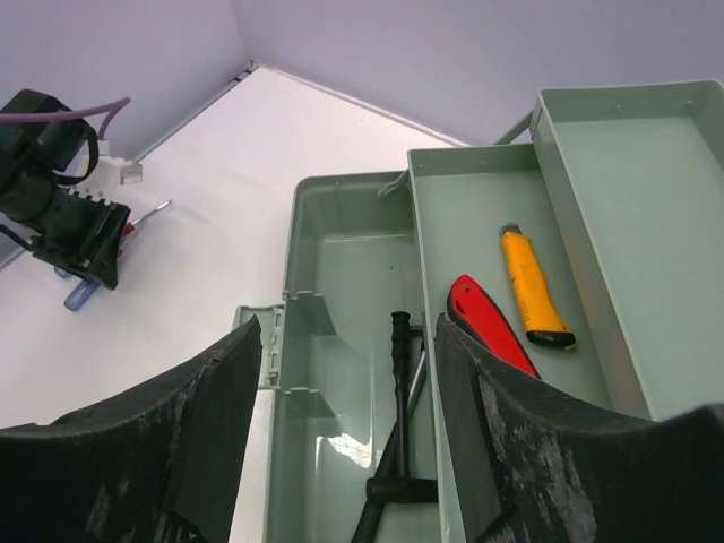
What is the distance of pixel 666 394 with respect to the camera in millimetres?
304

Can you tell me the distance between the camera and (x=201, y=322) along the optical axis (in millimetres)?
571

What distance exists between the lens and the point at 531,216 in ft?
1.517

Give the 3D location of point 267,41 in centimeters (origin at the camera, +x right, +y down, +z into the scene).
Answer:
(-18.4, -43.9, 83.3)

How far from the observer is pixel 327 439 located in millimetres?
481

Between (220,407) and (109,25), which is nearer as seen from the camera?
(220,407)

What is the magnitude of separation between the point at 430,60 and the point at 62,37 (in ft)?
1.722

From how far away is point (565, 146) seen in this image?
0.428 metres

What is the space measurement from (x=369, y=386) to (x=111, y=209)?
390 millimetres

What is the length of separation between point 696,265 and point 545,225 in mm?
136

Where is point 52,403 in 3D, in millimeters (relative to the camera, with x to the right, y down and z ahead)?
(-376, 156, 529)

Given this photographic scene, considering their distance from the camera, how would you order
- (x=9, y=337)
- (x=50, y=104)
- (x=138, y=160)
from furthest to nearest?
(x=138, y=160)
(x=9, y=337)
(x=50, y=104)

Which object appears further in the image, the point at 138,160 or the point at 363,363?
the point at 138,160

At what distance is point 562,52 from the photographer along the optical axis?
20.65 inches

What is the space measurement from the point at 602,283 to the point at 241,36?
0.835 m

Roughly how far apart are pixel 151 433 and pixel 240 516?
448 millimetres

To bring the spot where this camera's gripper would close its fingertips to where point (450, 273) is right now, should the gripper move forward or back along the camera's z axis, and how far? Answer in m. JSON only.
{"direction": "forward", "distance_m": 0.284}

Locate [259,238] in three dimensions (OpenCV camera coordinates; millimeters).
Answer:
(-152, -51, 639)

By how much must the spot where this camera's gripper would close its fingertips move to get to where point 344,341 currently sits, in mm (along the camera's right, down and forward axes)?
(-19, 62, 392)

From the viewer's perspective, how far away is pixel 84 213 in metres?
0.524

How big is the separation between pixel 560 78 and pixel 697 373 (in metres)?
0.395

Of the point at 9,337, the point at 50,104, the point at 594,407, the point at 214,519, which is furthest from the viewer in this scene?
the point at 9,337

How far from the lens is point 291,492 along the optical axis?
404 mm

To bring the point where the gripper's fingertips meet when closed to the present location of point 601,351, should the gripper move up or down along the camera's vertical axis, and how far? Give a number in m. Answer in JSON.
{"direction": "down", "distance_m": 0.036}

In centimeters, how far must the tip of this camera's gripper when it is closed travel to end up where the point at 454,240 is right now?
32.4

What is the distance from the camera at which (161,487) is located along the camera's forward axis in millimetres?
76

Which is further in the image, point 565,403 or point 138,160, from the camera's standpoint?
point 138,160
